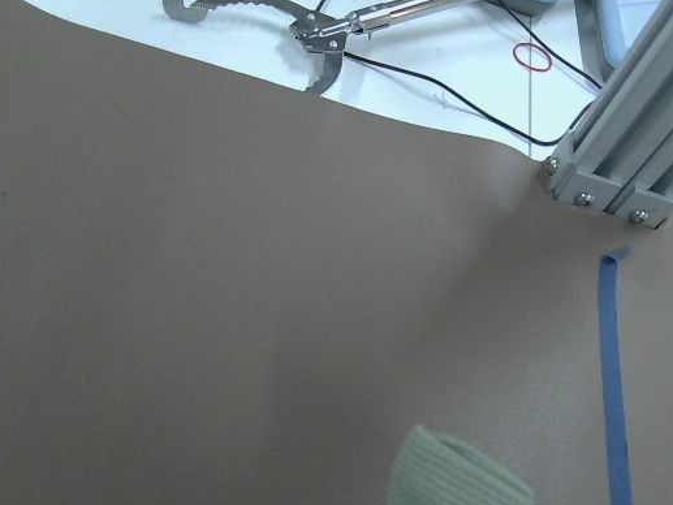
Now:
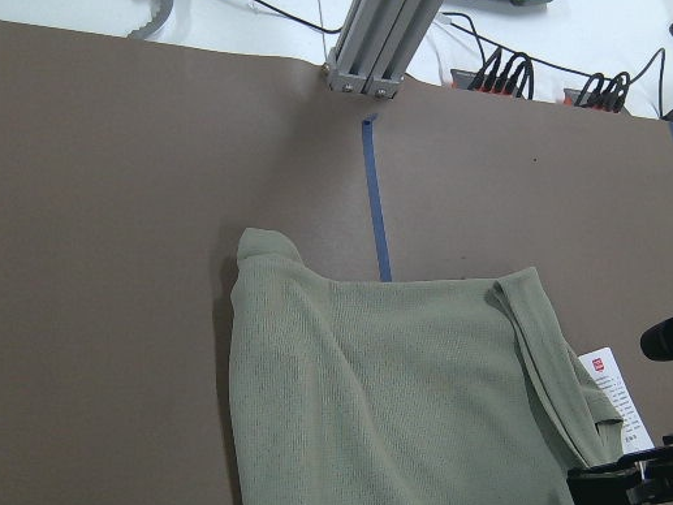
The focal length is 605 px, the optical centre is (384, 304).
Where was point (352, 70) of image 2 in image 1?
[599, 170]
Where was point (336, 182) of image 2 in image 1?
[544, 356]
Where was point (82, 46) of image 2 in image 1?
[176, 73]
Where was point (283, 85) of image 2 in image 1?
[475, 179]
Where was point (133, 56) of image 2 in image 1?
[248, 99]
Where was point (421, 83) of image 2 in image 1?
out of view
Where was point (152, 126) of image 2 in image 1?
[242, 204]
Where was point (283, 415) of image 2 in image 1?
out of view
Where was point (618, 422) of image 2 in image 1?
out of view
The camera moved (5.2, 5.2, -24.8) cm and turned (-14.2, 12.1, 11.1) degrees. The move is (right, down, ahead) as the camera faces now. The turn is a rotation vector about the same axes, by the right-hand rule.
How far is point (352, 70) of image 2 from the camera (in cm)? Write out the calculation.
Match in image 1: (599, 170)
Lens distortion: small
Corrected for the turn = (599, 170) rotated by (14.2, -12.1, -11.1) degrees = (431, -19)
Shift in y = -19 − 70 = -89 px
Pixels from centre = -19 − 304 = -323 px
Depth = (focal length × move down − pixels from centre × move ahead) / shift = (605 × 5.2 − (-323) × (-24.8)) / (-89) = (3146 − 8010.4) / (-89) = -4864.4 / (-89) = 54.7 cm
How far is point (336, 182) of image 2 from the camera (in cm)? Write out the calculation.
Match in image 1: (544, 356)
Lens distortion: small
Corrected for the turn = (544, 356) rotated by (14.2, -12.1, -11.1) degrees = (407, 187)
Shift in x = 407 − 336 = 71 px
Pixels from centre = 407 − 384 = 23 px
Depth = (focal length × move right − pixels from centre × move ahead) / shift = (605 × 5.2 − 23 × (-24.8)) / 71 = (3146 − (-570.4)) / 71 = 3716.4 / 71 = 52.3 cm
